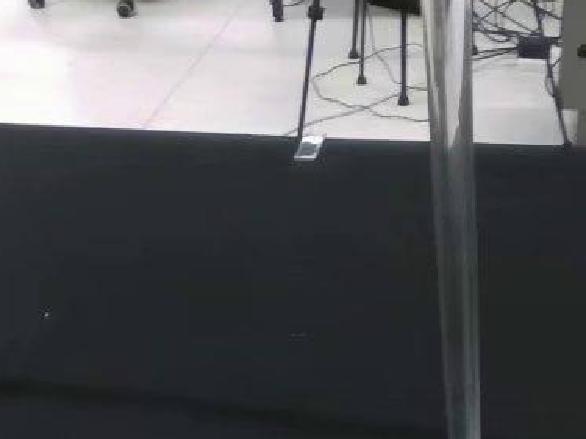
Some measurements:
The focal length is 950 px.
(1) What is the depth value of pixel (55, 303)?
Solution: roughly 0.66 meters
(2) Depth to pixel (200, 46), please.
Solution: roughly 3.04 meters
(3) From this vantage point, how far off is pixel (17, 78)?
Solution: roughly 2.94 meters
(4) Need depth of pixel (313, 27) from the camera.
Solution: roughly 2.02 meters
(5) Is pixel (407, 92) less than 2 meters away from where the picture was taken? (yes/no)
Solution: no
